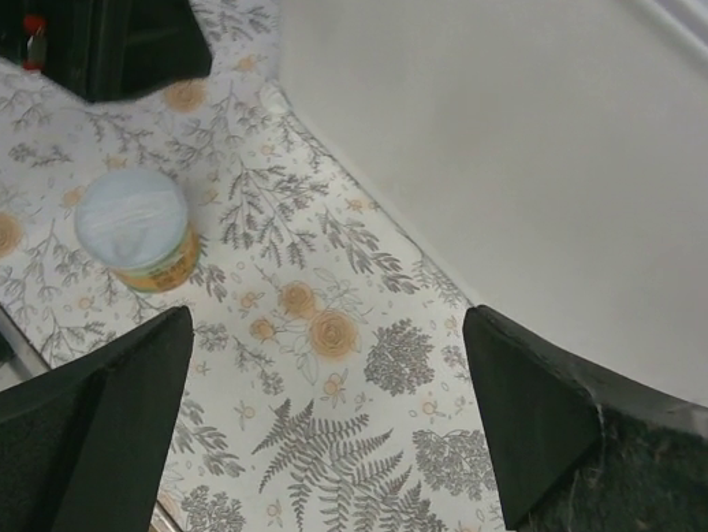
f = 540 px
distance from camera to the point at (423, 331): 46 centimetres
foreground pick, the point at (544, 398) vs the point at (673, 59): the point at (544, 398)
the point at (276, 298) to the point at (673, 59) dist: 33 centimetres
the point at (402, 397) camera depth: 44 centimetres
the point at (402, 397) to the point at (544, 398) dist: 35 centimetres
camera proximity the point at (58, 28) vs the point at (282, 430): the point at (58, 28)
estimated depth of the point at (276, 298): 45 centimetres
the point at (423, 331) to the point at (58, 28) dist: 35 centimetres
